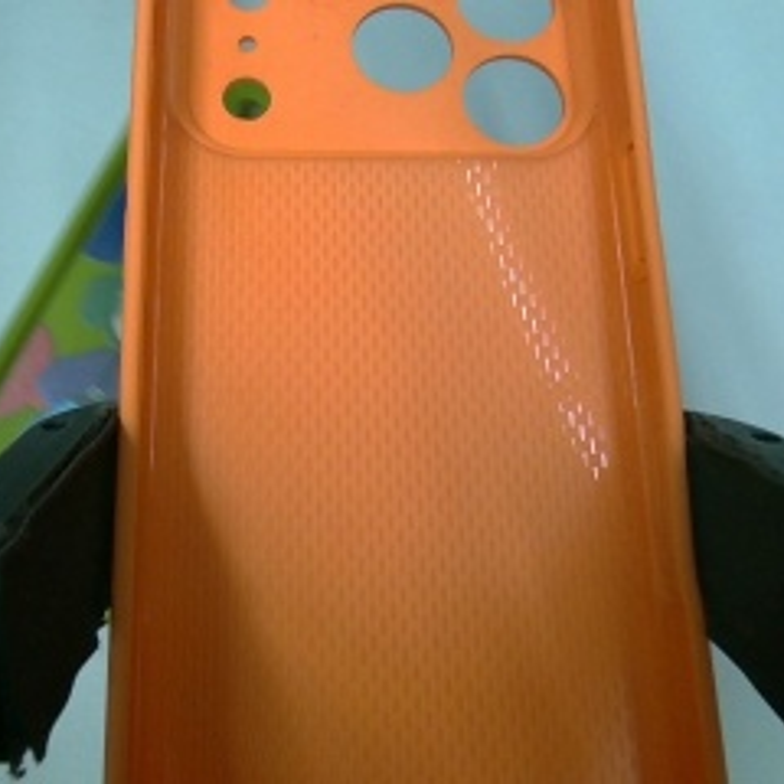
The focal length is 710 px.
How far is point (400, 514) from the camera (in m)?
0.092
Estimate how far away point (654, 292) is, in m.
0.092
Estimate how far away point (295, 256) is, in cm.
9.8
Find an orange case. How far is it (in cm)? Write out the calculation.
Location: (409, 615)
Endpoints: (122, 390), (674, 390)
Size in the image = 674 − 122 = 552 px
Actual size ≈ 6.9 cm
Depth = focal length × actual size ÷ size in the image = 710 × 6.9 ÷ 552 = 8.9 cm
